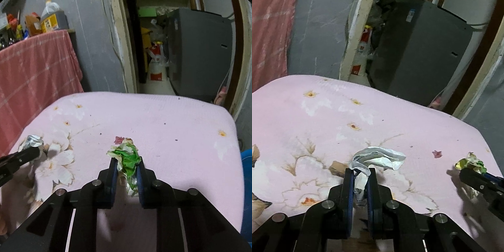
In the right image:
the crumpled silver-white wrapper seen at (378,158) depth: 11.4 centimeters
less depth (the pink flowered cloth seen at (279,118) vs the spot at pixel (267,217)): the spot at pixel (267,217)
the spot at pixel (366,94) z-depth: 26.0 centimeters
real distance the spot at pixel (475,82) to the crumpled silver-white wrapper seen at (378,158): 91.0 centimeters
which farther the spot at pixel (402,172) vs the spot at pixel (390,43): the spot at pixel (390,43)
